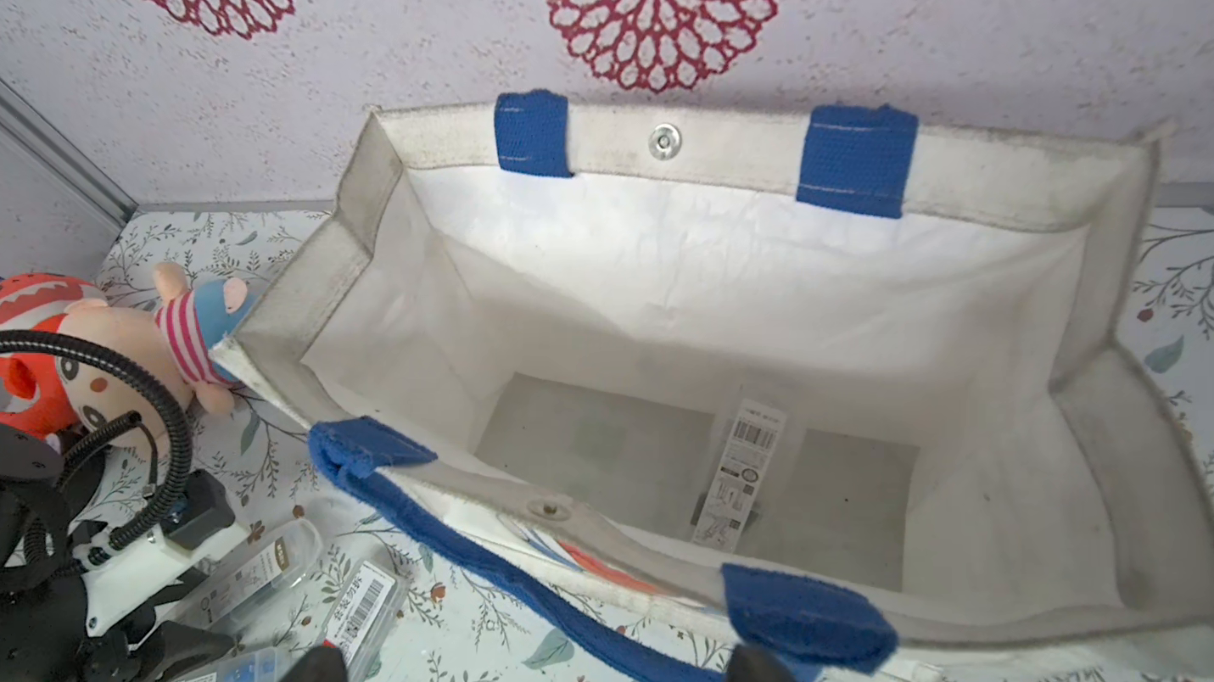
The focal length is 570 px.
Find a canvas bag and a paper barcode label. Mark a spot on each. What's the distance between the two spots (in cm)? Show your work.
Canvas bag: at (547, 279), depth ≈ 32.0 cm
Paper barcode label: at (757, 427), depth ≈ 31.3 cm
Difference in the image plane ≈ 13.9 cm
Depth difference = 32.0 - 31.3 = 0.7 cm
Straight-line distance = sqrt(difference in the image plane^2 + depth difference^2) = sqrt(13.9^2 + 0.7^2) = 13.9 cm
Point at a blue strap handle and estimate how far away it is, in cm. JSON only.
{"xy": [785, 615], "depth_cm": 14.1}
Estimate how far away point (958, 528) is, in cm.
23.1
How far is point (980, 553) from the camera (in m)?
0.213
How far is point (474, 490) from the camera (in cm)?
18.4
